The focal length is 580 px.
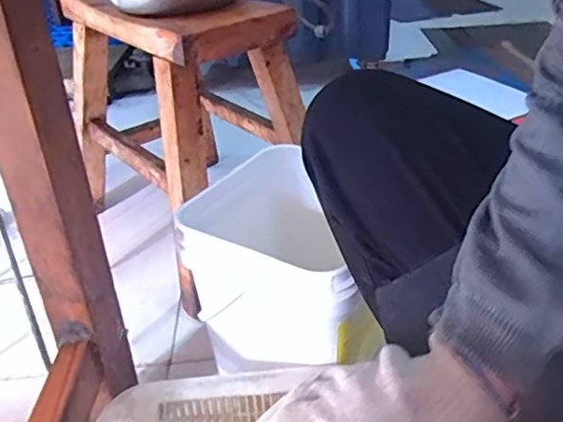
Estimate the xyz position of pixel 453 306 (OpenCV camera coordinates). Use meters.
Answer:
(0.115, 0.063, 0.383)

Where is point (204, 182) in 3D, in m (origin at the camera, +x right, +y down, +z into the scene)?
(-0.116, -0.045, 0.874)

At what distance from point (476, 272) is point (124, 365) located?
1.549ft

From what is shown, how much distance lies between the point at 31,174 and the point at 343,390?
1.119ft

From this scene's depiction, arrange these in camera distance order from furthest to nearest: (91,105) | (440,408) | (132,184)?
(132,184) > (91,105) > (440,408)

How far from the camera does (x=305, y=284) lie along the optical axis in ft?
2.046

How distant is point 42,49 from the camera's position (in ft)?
1.713

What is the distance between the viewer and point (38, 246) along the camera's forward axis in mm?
585

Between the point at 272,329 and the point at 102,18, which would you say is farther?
the point at 102,18

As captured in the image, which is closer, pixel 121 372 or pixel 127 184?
pixel 121 372

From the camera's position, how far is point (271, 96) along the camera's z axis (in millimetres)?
936

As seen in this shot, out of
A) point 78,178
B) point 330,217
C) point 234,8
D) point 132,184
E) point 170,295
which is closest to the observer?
point 330,217

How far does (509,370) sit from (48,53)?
0.466 metres

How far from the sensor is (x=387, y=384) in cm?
36.9

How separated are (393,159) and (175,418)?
15.50 inches

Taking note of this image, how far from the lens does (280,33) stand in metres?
0.847

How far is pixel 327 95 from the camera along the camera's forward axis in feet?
1.728

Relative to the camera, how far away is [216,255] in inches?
26.59

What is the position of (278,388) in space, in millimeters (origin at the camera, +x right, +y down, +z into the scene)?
(-2, 196, 658)

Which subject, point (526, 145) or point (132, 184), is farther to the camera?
point (132, 184)

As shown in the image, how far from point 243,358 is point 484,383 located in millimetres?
441

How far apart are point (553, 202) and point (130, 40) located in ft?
2.336

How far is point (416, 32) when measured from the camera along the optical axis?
2.120 m
